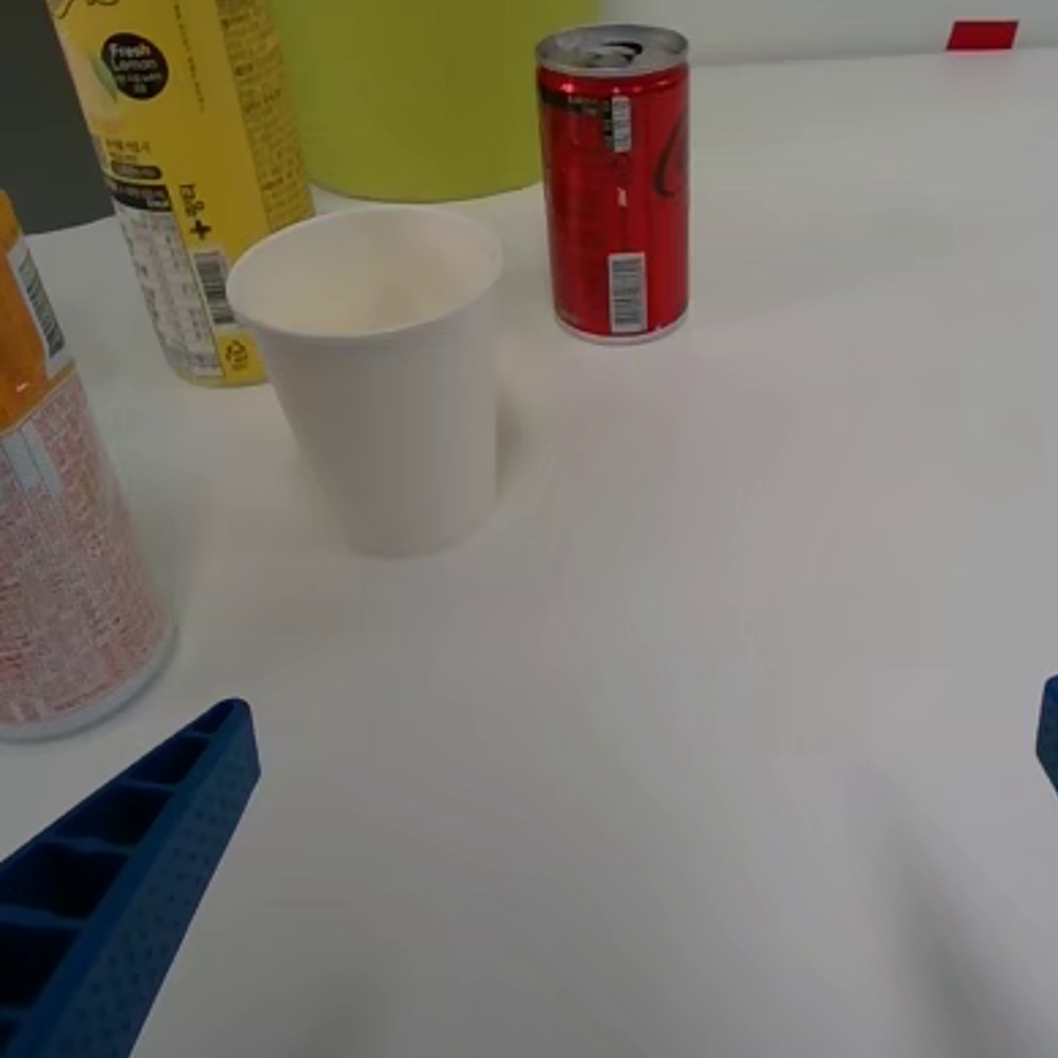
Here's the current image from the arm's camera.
[request] How big is the paper cup at (x=379, y=368) along its longest side?
[reply] 3.9 inches.
[request] Would a ruler show the paper cup at (x=379, y=368) as wider than 3 inches?
[reply] No.
[request] Next: overall length of the red can at (x=616, y=180).
[reply] 4.4 inches.
[request] Tell me the width of the red can at (x=616, y=180) in the real world.
[reply] 2.0 inches.
[request] How far is the orange can at (x=63, y=490) away from the red can at (x=616, y=180)?
[reply] 7.7 inches.
[request] Given the red can at (x=616, y=180) and the yellow bottle at (x=150, y=53), return the one closer to the camera.
[reply] The yellow bottle.
[request] closer one? the paper cup at (x=379, y=368) / the orange can at (x=63, y=490)
[reply] The orange can.
